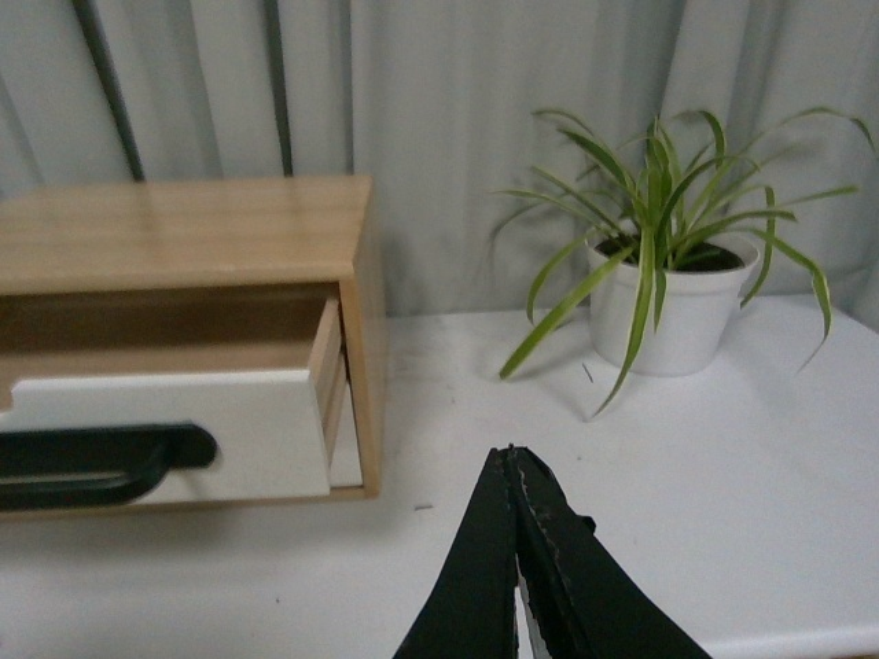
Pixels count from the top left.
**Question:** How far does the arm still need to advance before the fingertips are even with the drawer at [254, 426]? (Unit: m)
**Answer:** 0.136 m.

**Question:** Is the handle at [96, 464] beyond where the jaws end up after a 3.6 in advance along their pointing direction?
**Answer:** Yep.

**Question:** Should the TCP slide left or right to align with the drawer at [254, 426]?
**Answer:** Left.

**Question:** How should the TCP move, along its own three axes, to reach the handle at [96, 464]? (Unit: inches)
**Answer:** 6.8 in left, 4.4 in down and 4.6 in forward.

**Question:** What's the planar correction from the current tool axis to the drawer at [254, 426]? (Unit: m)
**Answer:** 0.101 m left and 0.105 m down.

